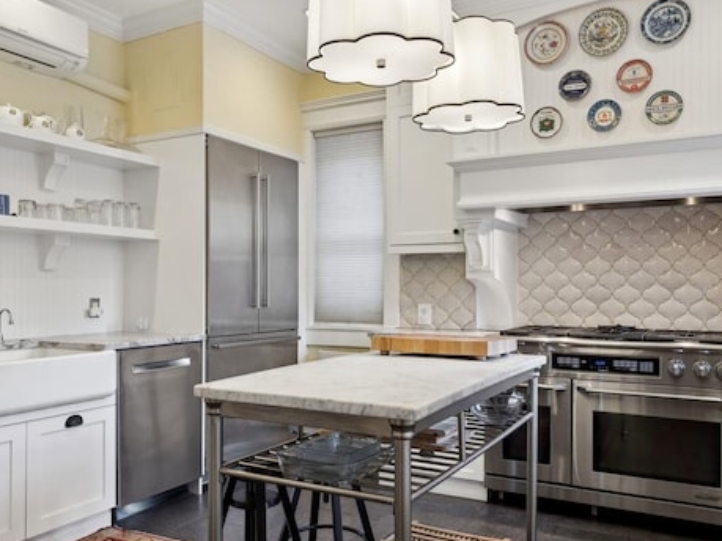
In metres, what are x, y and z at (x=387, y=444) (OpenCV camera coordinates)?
(0.09, 0.57, 2.06)

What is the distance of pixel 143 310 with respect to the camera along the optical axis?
405cm

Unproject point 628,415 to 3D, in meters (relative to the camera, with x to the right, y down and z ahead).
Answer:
(1.39, 0.76, 3.29)

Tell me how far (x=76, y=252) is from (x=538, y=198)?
276 centimetres

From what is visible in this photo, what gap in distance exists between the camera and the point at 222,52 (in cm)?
406

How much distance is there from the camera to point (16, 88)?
139 inches

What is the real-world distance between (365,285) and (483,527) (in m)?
2.00

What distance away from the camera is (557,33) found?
361 centimetres

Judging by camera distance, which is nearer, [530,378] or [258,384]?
[258,384]

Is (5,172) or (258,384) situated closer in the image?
(258,384)

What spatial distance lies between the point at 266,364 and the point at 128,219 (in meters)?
1.31

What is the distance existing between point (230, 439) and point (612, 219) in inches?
107

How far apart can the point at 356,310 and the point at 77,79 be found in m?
2.39

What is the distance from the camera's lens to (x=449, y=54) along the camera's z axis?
1.79 meters

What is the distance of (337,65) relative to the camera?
6.19 feet

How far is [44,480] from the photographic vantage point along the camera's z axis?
285 cm

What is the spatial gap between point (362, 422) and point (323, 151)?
3.63 m

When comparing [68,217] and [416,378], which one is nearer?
[416,378]

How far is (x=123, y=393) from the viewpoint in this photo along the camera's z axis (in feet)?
10.8

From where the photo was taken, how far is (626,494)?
10.7ft

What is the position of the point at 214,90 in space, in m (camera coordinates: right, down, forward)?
(-0.91, -1.12, 3.97)

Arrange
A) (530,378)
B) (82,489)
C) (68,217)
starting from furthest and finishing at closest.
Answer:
(68,217), (82,489), (530,378)

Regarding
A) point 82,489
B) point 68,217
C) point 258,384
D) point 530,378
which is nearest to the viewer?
point 258,384
